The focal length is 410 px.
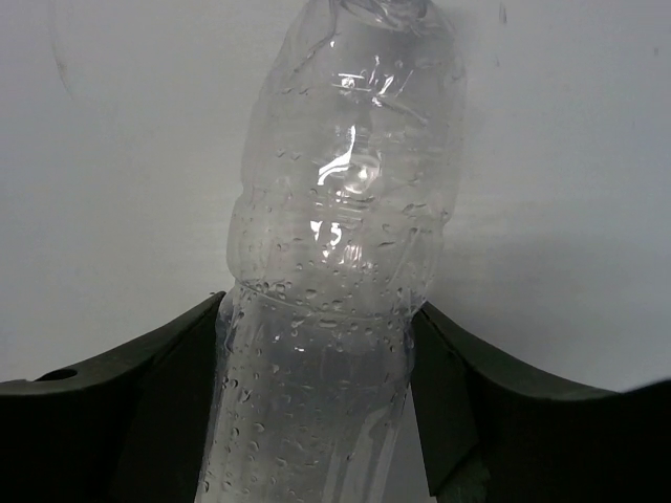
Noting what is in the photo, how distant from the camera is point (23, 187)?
18.5 centimetres

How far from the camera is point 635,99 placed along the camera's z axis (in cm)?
15.4

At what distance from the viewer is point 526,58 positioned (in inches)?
6.26

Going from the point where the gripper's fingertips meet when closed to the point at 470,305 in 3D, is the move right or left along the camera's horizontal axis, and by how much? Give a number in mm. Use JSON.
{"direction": "right", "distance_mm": 58}

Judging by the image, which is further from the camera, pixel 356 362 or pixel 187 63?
pixel 187 63

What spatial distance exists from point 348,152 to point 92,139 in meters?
0.123

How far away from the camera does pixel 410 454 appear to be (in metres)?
0.160

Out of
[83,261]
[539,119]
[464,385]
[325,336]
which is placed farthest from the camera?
[83,261]

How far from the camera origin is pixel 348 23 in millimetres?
140

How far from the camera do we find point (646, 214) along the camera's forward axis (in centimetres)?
15.2

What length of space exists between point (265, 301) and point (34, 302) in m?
0.123

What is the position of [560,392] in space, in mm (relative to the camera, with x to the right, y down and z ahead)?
(34, 20, 62)

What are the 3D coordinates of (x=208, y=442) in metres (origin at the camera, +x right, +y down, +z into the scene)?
(-0.038, 0.055, 0.121)

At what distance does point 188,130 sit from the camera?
17.6 centimetres

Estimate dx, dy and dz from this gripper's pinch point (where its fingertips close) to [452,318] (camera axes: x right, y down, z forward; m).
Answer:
(0.052, 0.007, 0.010)

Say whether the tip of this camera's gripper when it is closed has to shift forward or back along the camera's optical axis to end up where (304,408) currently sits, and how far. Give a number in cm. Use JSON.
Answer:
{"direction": "back", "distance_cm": 1.8}

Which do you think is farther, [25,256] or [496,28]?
[25,256]

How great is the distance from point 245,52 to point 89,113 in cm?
7.6

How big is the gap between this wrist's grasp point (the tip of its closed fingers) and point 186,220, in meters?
0.071

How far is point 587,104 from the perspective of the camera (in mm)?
156

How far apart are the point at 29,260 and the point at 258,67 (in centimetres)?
13.4

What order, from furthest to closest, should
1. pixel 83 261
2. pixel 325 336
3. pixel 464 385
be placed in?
1. pixel 83 261
2. pixel 325 336
3. pixel 464 385

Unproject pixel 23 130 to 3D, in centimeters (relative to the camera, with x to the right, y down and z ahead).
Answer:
(-14.3, -5.8, 18.6)

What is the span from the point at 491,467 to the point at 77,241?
186 mm

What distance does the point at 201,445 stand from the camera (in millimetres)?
114

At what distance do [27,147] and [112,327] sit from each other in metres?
0.092

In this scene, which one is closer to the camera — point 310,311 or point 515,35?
point 310,311
